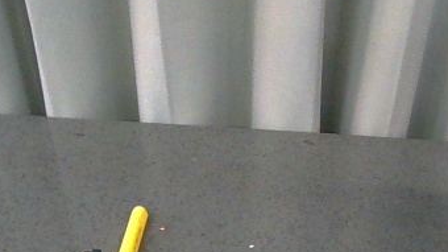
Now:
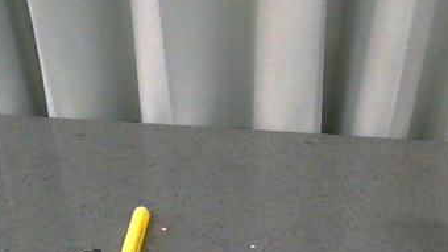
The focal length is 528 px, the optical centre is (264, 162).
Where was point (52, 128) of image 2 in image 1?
[49, 127]
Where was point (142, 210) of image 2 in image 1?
[141, 210]
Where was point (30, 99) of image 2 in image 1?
[28, 98]
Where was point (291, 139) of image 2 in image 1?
[290, 138]
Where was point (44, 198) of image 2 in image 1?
[42, 198]
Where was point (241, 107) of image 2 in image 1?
[240, 107]
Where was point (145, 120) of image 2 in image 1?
[143, 120]
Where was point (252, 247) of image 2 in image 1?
[250, 247]
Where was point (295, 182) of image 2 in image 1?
[294, 182]
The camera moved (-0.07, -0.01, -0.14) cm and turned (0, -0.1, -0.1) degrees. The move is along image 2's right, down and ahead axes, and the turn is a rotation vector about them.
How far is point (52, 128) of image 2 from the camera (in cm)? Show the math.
In image 1: (49, 127)
Lens distortion: small
With the camera's turn undone = (49, 127) rotated by (0, 0.1, 0.1) degrees = (50, 127)
Parallax in x = 50 − 52 = -2 px, too small to triangulate
Depth ≈ 66.1 cm
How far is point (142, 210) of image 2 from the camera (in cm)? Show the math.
In image 1: (141, 210)
Lens distortion: small
With the camera's turn undone = (141, 210) rotated by (0, 0.1, 0.1) degrees = (142, 210)
Parallax in x = 142 − 142 = 0 px, too small to triangulate
Depth ≈ 49.7 cm
